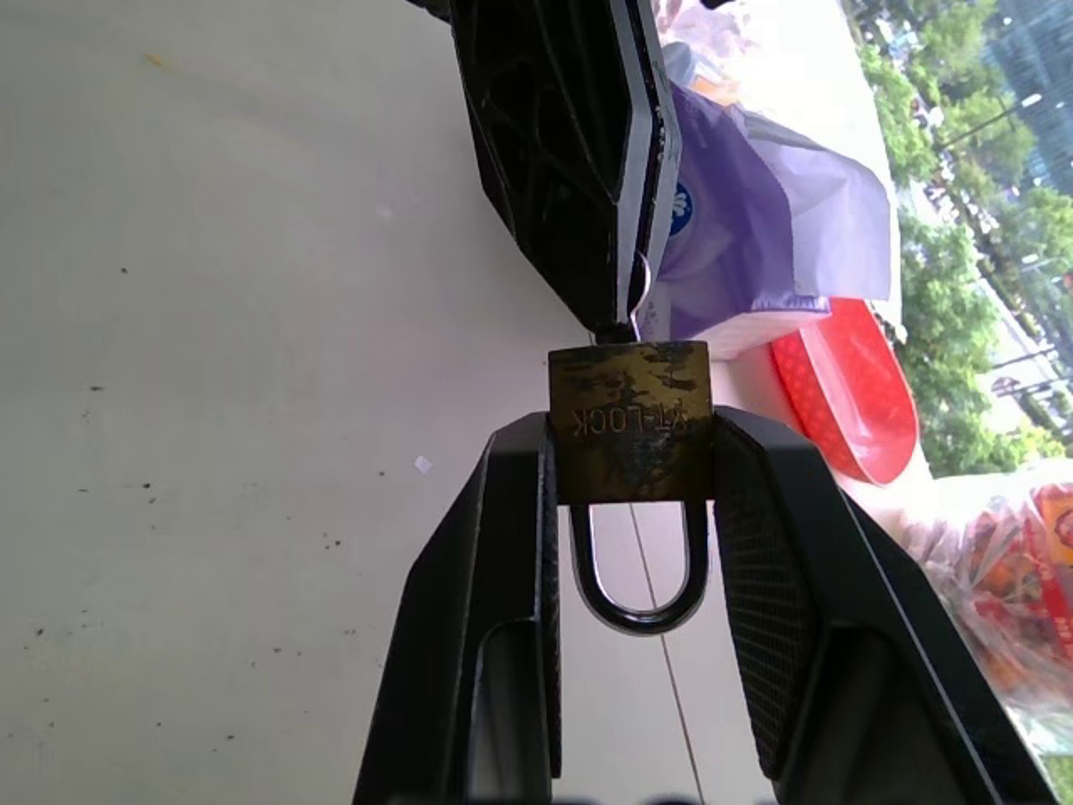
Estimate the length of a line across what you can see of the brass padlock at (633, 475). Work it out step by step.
Actual size ~ 4.2 cm
Edge pixels: (629, 343), (639, 633)
Size in the image = sqrt((639 - 629)**2 + (633 - 343)**2) = 290 px
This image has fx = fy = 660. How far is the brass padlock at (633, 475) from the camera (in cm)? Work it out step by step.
Distance = focal length * actual size / size in the image = 660 * 4.2 / 290 = 9.6 cm
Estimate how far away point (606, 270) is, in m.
0.10
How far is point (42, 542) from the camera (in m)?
0.14
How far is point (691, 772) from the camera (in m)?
0.24
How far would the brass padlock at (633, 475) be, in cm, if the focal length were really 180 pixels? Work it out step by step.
Distance = focal length * actual size / size in the image = 180 * 4.2 / 290 = 2.6 cm
